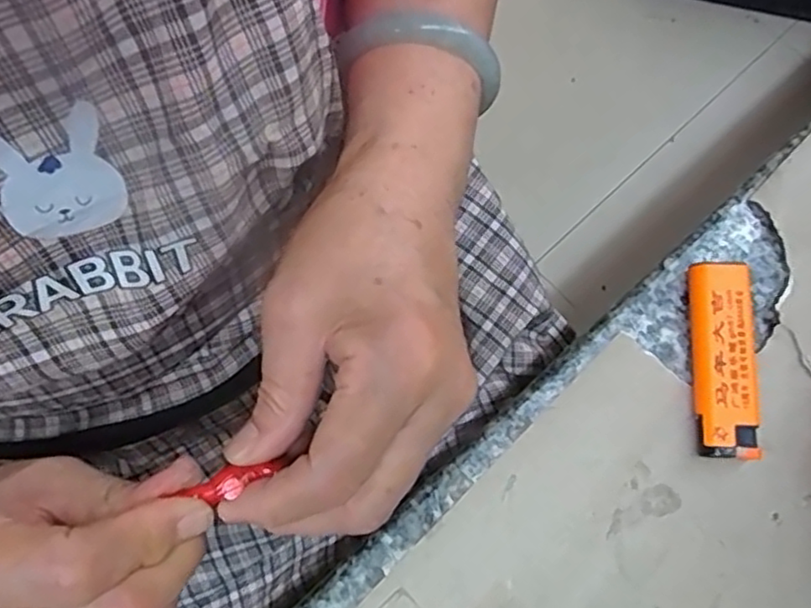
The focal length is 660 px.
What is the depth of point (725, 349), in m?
0.267
